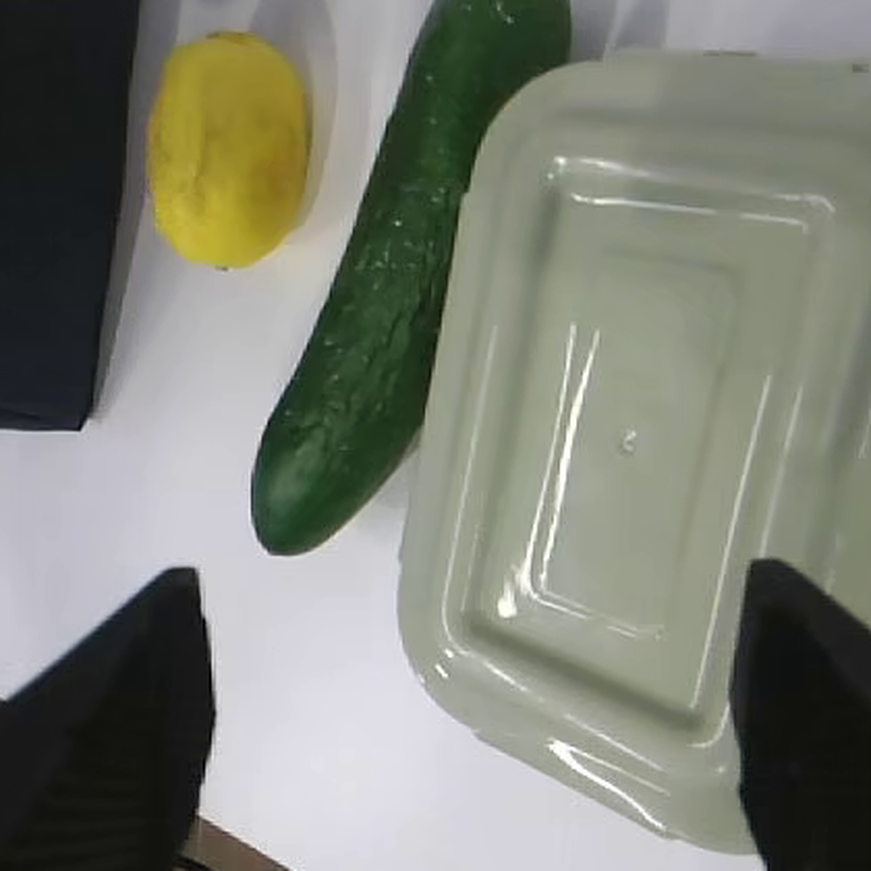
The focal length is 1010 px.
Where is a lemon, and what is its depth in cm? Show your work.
Position in the image: (229, 125)
Edges: (228, 34), (228, 266)
Apparent size = 266 - 34 = 232 px
Real size ≈ 6.6 cm
Distance = focal length × real size / apparent size = 1010 × 6.6 / 232 = 28.7 cm
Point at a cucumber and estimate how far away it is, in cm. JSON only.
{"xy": [343, 426], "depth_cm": 26.4}
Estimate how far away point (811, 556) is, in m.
0.17
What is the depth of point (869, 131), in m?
0.16
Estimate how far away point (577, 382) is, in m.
0.19
